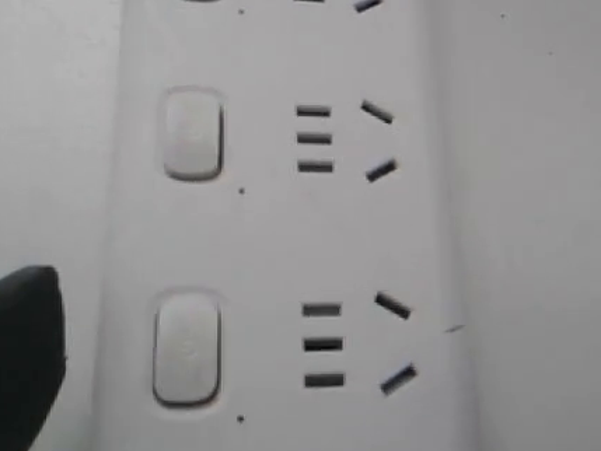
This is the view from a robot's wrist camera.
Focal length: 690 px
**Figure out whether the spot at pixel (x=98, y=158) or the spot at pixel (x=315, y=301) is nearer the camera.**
the spot at pixel (x=315, y=301)

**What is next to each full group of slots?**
A white rounded switch is to the left of each full group of slots.

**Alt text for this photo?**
Close-up of a white power strip with switches and sockets on a pale surface, with a dark shape at the left edge.

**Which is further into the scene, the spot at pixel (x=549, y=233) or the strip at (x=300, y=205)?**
the spot at pixel (x=549, y=233)

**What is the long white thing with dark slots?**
a power strip

